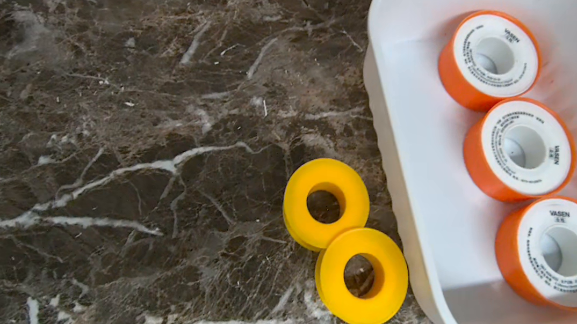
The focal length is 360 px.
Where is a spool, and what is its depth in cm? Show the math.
Position in the image: (490, 53)
Opposite edges: (462, 105), (518, 21)
Apparent span = sqrt((518 - 462)^2 + (105 - 21)^2) = 101 px
Actual span ≈ 7.8 cm
Distance = focal length * actual span / apparent span = 360 * 7.8 / 101 = 27.8 cm
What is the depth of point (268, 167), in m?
0.272
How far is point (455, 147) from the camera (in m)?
0.281
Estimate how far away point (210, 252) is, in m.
0.254
